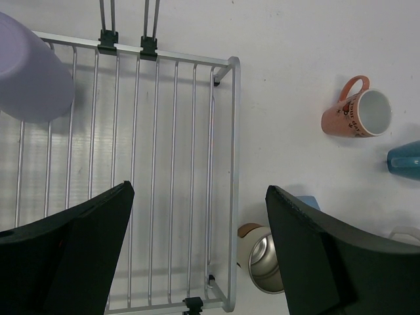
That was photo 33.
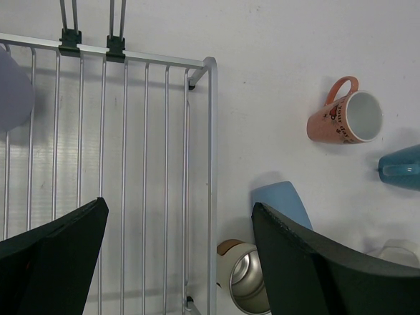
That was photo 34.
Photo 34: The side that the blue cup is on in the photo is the right.
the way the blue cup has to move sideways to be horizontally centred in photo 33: left.
